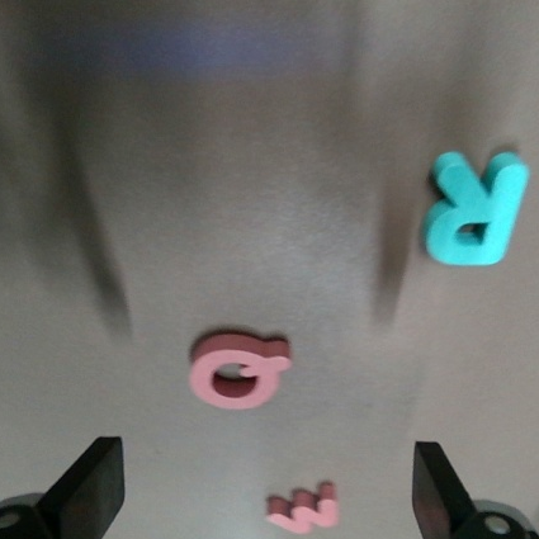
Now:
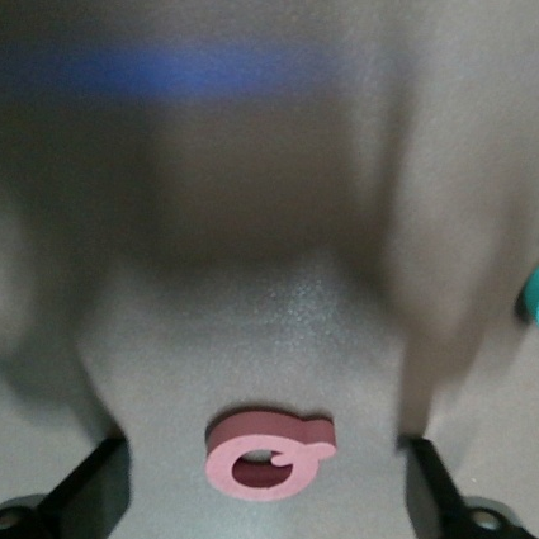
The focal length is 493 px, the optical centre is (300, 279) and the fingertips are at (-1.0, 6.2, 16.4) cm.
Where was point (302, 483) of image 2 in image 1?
[267, 393]
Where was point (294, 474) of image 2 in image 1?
[259, 385]
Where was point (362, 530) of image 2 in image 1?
[325, 442]
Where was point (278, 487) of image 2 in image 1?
[248, 397]
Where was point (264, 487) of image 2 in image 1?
[237, 397]
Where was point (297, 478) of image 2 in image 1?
[263, 389]
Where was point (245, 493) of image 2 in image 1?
[223, 403]
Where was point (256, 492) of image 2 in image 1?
[232, 402]
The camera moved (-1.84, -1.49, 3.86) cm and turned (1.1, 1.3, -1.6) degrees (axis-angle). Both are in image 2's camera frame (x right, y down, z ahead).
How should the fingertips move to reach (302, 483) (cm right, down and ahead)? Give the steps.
In image 1: (267, 393)
Lens distortion: small
With the camera's turn undone = (267, 393) rotated by (-1.1, -1.3, 1.6) degrees = (252, 402)
Disparity in y = 402 - 483 = -81 px
Pixels from centre = 402 - 279 = 123 px
Depth = (focal length · move down - pixels from centre · move ahead) / disparity = (493 · (-1.49) - 123 · 3.86) / (-81) = (-734.57 - 474.78) / (-81) = -1209.35 / (-81) = 14.9 cm
Right of the camera = (x - centre x) · depth / focal length = (302 - 300) · 14.9 / 493 = 0.1 cm
Down from the camera = (y - centre y) · depth / focal length = (483 - 279) · 14.9 / 493 = 6.2 cm
From the fingertips = (right, down, depth) - fingertips = (0.1, 6.2, 14.9) - (-1.0, 6.2, 16.4) = (1.1, 0.0, -1.5) cm
Between the fingers? yes
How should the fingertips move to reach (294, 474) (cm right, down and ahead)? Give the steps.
In image 1: (259, 385)
Lens distortion: small
With the camera's turn undone = (259, 385) rotated by (-1.1, -1.3, 1.6) degrees = (244, 394)
Disparity in y = 394 - 474 = -80 px
Pixels from centre = 394 - 279 = 115 px
Depth = (focal length · move down - pixels from centre · move ahead) / disparity = (493 · (-1.49) - 115 · 3.86) / (-80) = (-734.57 - 443.9) / (-80) = -1178.47 / (-80) = 14.7 cm
Right of the camera = (x - centre x) · depth / focal length = (294 - 300) · 14.7 / 493 = -0.2 cm
Down from the camera = (y - centre y) · depth / focal length = (474 - 279) · 14.7 / 493 = 5.8 cm
From the fingertips = (right, down, depth) - fingertips = (-0.2, 5.8, 14.7) - (-1.0, 6.2, 16.4) = (0.8, -0.4, -1.7) cm
Between the fingers? yes
